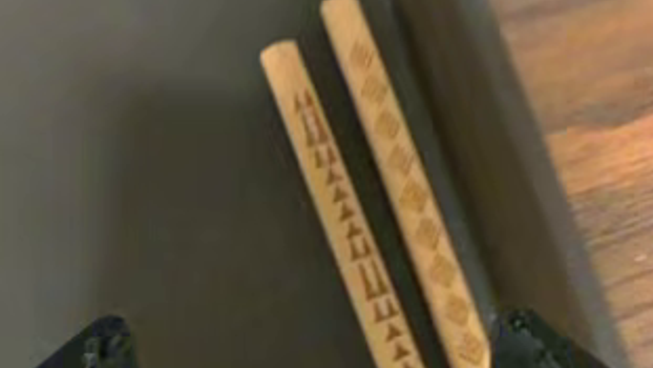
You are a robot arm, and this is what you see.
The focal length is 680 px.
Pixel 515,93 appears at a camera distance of 0.14 meters.
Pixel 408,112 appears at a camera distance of 0.14 meters.
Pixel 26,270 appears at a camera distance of 0.13 meters.
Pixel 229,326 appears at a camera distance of 0.13 meters.
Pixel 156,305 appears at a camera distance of 0.13 meters.
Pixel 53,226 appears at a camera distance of 0.13 meters.
